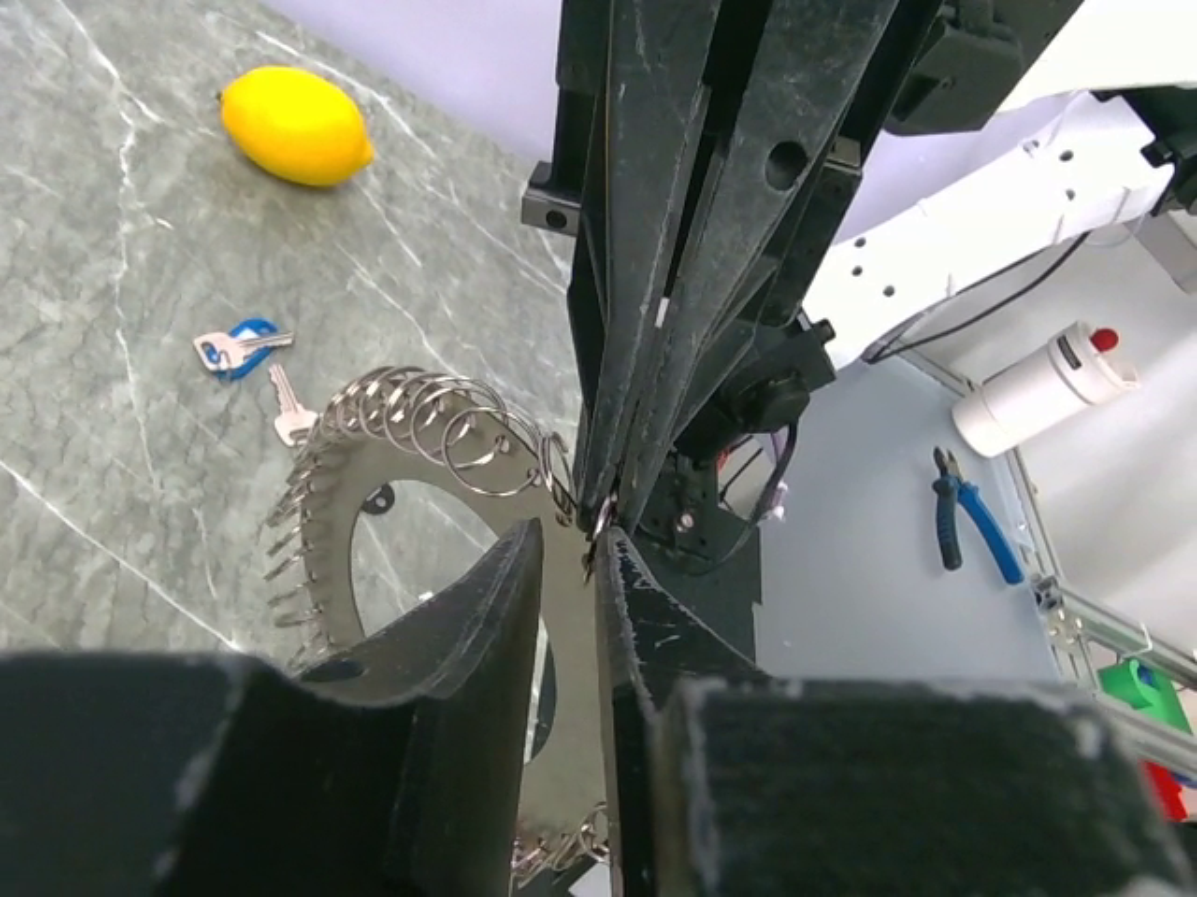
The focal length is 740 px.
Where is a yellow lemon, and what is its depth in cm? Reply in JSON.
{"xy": [296, 126], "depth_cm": 44.5}
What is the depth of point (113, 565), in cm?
31.5
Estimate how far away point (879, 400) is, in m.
0.773
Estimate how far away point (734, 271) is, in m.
0.138
